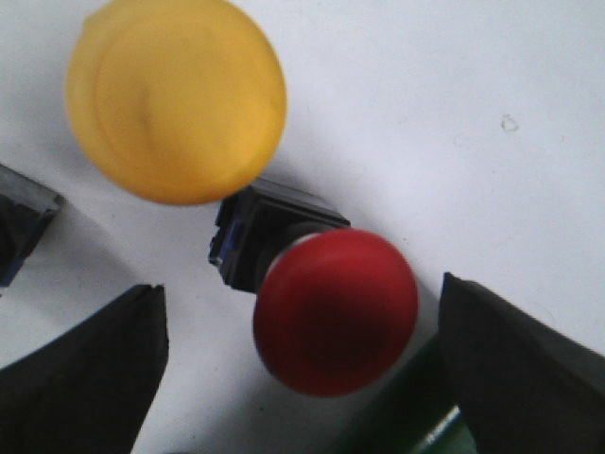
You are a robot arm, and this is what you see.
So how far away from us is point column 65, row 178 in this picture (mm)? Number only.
147

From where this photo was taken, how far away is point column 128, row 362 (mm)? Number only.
92

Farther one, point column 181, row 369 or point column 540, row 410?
point column 181, row 369

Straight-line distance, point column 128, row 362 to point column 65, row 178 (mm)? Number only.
79

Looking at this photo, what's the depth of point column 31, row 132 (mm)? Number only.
141

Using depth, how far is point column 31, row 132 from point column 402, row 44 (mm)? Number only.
128

